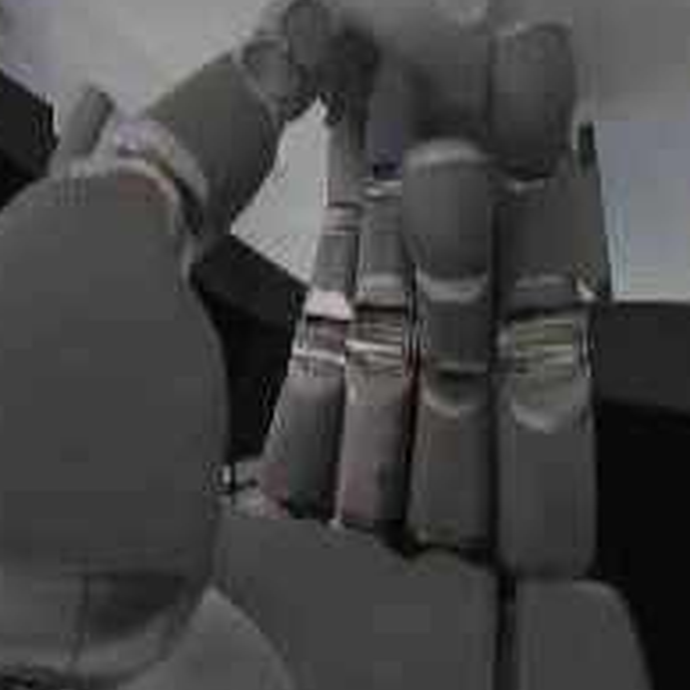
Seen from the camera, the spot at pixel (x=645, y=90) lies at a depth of 9 centimeters.
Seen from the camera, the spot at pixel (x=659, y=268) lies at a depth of 16 centimeters.
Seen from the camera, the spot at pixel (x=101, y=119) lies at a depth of 17 centimeters.
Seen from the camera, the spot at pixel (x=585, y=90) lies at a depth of 10 centimeters.
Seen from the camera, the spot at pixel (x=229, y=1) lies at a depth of 11 centimeters.
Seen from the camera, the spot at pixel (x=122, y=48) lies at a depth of 15 centimeters.
